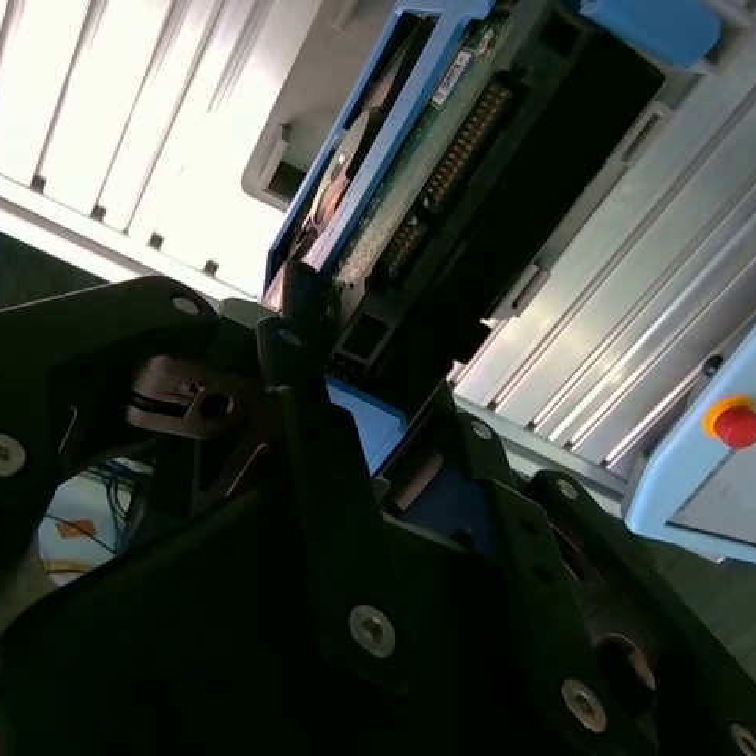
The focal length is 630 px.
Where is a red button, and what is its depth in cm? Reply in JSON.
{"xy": [739, 427], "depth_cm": 42.4}
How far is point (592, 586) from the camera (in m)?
0.107
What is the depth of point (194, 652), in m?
0.062
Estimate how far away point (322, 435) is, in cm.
9.4
